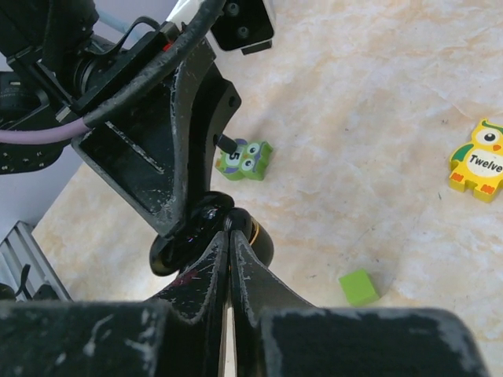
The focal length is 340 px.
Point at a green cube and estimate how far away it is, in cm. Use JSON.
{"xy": [357, 287], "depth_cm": 29.9}
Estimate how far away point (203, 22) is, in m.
0.174
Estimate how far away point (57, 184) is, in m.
0.718
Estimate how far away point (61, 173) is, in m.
0.710
